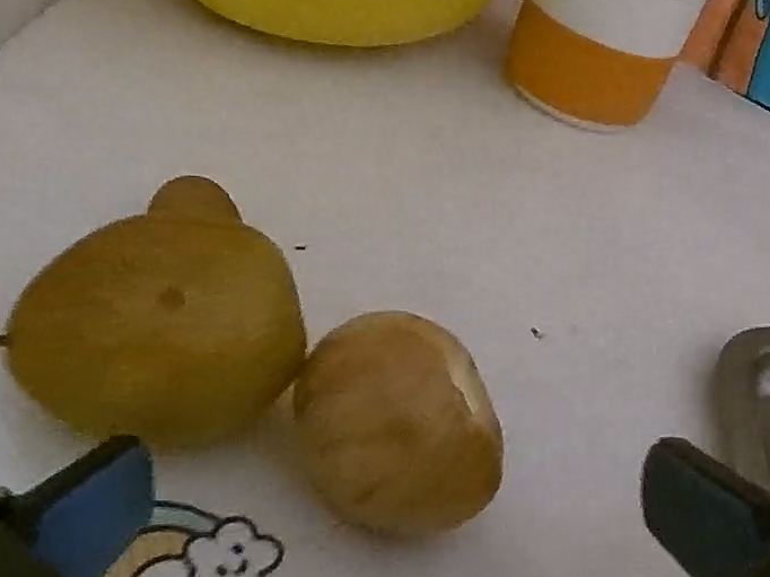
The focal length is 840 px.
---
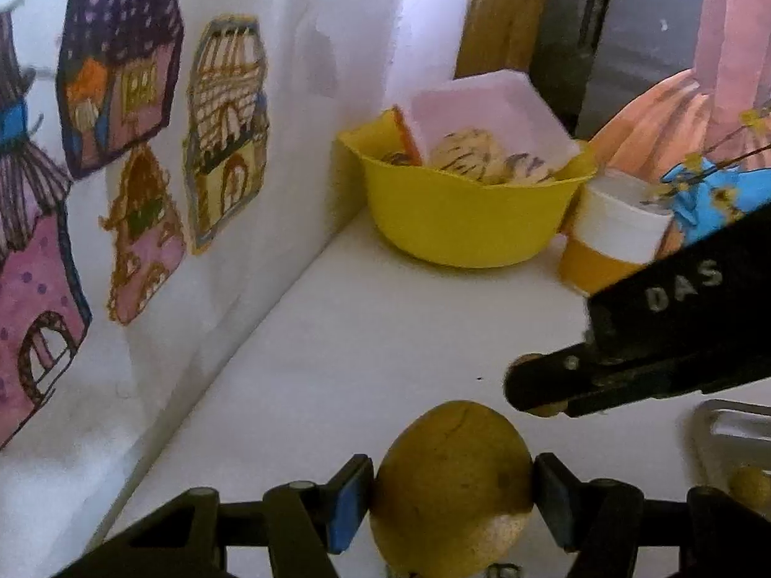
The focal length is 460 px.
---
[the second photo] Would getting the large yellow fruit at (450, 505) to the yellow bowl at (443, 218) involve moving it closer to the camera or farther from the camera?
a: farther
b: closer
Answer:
a
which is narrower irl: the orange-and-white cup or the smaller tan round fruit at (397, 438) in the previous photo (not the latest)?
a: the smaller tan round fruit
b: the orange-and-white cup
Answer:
a
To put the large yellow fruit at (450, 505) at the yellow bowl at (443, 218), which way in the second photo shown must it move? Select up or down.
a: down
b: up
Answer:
b
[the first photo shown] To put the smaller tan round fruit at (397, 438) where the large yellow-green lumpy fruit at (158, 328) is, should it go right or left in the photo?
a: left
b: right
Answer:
a
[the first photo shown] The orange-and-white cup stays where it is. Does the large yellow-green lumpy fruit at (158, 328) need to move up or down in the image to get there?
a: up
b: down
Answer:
a
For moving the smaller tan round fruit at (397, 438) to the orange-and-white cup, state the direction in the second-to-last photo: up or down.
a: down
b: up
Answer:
b
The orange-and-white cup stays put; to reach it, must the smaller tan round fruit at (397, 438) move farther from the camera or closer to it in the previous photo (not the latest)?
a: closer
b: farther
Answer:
b
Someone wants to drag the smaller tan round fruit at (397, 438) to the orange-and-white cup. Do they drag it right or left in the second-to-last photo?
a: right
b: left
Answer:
a
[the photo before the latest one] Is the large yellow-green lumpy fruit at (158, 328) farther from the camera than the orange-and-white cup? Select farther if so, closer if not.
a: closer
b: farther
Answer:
a
